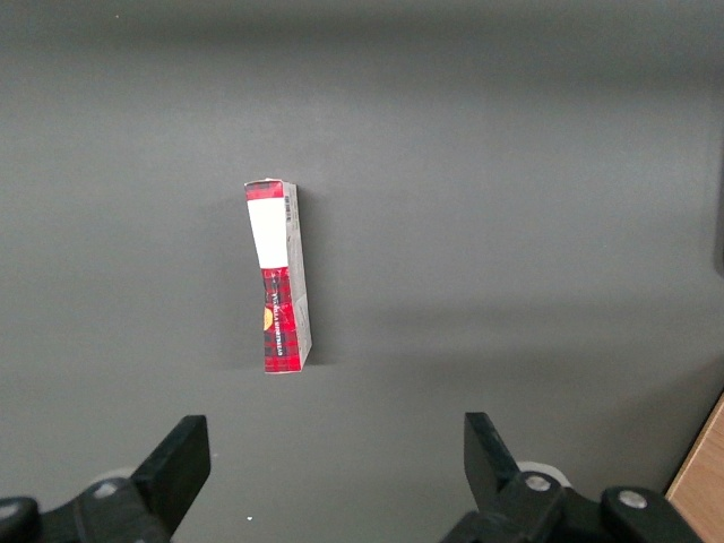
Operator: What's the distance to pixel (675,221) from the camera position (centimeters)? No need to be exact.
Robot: 52 centimeters
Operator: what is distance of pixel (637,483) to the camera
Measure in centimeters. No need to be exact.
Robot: 62 centimeters
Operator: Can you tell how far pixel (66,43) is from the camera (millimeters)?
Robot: 487 millimeters
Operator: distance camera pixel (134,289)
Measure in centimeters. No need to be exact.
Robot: 54 centimeters
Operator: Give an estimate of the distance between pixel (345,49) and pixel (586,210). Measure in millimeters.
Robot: 337 millimeters
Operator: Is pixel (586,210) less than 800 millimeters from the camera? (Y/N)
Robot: Y
